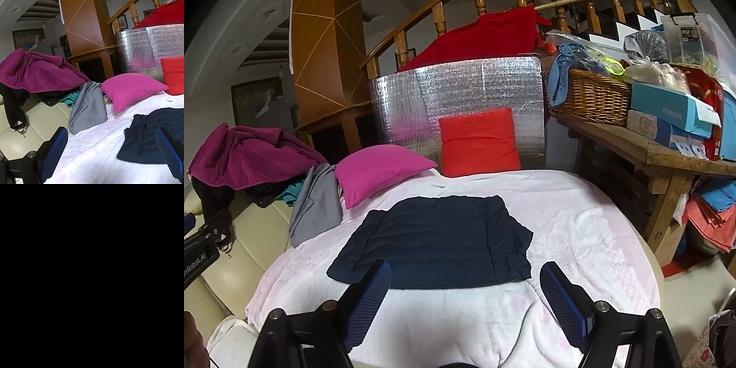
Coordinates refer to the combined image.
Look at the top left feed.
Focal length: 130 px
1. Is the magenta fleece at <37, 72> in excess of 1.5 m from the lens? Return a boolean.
false
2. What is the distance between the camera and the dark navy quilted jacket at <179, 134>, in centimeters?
39.1
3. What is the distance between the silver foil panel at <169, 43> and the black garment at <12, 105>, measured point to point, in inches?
50.6
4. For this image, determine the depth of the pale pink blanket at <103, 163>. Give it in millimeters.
476
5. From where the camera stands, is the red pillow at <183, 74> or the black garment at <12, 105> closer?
black garment
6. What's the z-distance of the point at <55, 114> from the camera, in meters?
0.782
